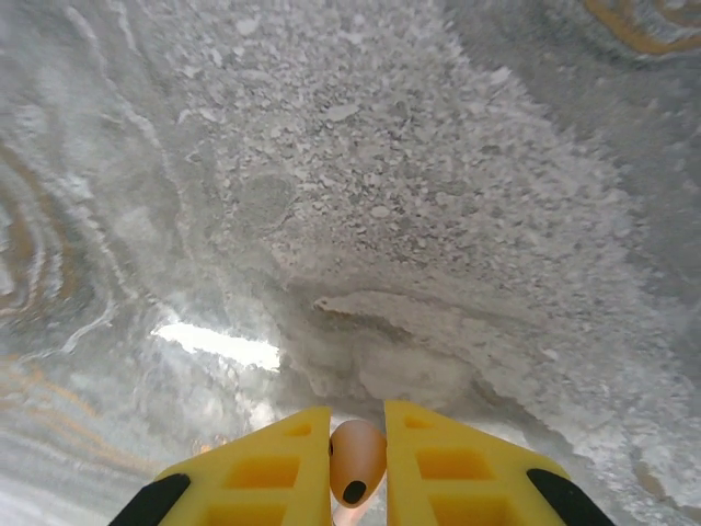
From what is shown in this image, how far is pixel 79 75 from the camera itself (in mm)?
83

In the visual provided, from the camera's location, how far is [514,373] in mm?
95

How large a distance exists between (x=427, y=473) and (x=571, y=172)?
0.061m

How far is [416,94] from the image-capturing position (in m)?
0.079

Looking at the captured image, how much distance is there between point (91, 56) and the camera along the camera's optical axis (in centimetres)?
8.2

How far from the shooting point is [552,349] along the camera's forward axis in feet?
0.303

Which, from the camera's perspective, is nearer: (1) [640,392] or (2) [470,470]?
(2) [470,470]

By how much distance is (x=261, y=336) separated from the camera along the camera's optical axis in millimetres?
97

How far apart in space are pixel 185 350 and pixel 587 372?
0.091 meters

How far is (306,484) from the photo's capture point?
0.061 meters

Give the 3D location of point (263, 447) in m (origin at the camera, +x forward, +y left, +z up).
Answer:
(0.072, 0.015, -0.031)

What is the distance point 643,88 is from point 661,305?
1.71 inches

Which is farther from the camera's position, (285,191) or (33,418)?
(33,418)

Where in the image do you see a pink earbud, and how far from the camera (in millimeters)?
(356, 458), 86 millimeters

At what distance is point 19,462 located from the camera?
0.114 meters

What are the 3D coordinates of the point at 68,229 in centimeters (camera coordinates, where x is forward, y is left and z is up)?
(9.3, 6.2, 0.7)

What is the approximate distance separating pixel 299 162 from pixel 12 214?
6.5 cm
